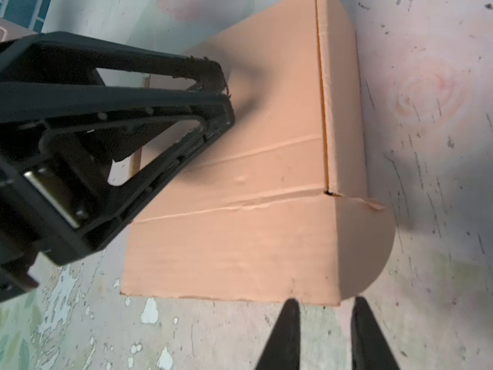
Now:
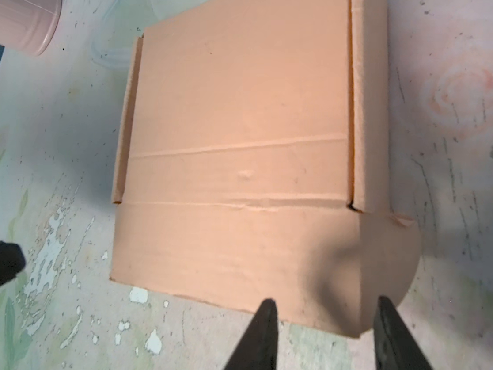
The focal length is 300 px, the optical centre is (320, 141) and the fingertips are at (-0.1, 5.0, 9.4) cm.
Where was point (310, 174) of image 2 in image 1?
[293, 171]
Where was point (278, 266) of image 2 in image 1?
[270, 254]
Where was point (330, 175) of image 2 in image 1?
[309, 169]
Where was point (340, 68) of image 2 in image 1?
[313, 81]
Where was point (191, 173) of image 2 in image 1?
[194, 186]
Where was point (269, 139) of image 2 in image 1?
[258, 147]
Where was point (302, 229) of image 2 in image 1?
[289, 218]
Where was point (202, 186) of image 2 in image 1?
[204, 195]
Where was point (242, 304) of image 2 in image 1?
[239, 294]
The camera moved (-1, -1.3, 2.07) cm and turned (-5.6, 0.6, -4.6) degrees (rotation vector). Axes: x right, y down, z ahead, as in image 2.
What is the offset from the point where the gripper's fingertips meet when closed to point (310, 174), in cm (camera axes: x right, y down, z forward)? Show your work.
Match in image 1: (293, 171)
Lens distortion: small
With the camera's turn undone = (293, 171) rotated by (5.6, -0.6, 4.6) degrees = (289, 139)
Shift in y = 139 - 174 = -35 px
Pixels from centre = 139 - 141 = -2 px
Depth = (focal length * move down - pixels from centre * move ahead) / shift = (300 * (-1.3) - (-2) * 2.07) / (-35) = (-390 - (-4.14)) / (-35) = -385.86 / (-35) = 11.0 cm
Right of the camera = (x - centre x) * depth / focal length = (310 - 320) * 11.0 / 300 = -0.4 cm
Down from the camera = (y - centre y) * depth / focal length = (174 - 141) * 11.0 / 300 = 1.2 cm
Offset = (right, down, depth) - fingertips = (-0.4, 1.2, 11.0) - (-0.1, 5.0, 9.4) = (-0.3, -3.8, 1.6) cm
Would the fingertips close on that exact spot? no
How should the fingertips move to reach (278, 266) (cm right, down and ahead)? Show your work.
Match in image 1: (270, 254)
Lens distortion: small
With the camera's turn undone = (270, 254) rotated by (5.6, -0.6, 4.6) degrees = (261, 218)
Shift in y = 218 - 266 = -48 px
Pixels from centre = 218 - 141 = 77 px
Depth = (focal length * move down - pixels from centre * move ahead) / shift = (300 * (-1.3) - 77 * 2.07) / (-48) = (-390 - 159.39) / (-48) = -549.39 / (-48) = 11.4 cm
Right of the camera ≈ -1.6 cm
Down from the camera ≈ 4.4 cm
Offset = (right, down, depth) - fingertips = (-1.6, 4.4, 11.4) - (-0.1, 5.0, 9.4) = (-1.5, -0.6, 2.0) cm
Would the fingertips close on that exact spot? no
